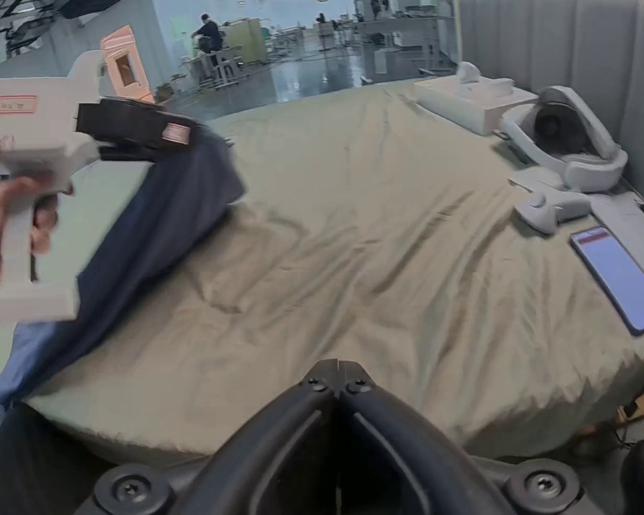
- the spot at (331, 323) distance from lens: 307 millimetres
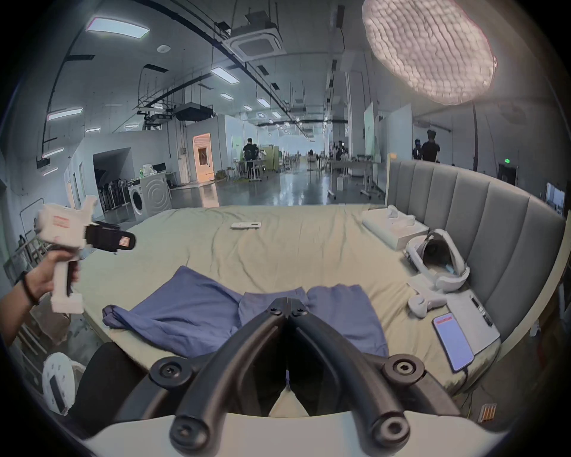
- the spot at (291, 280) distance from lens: 492 millimetres
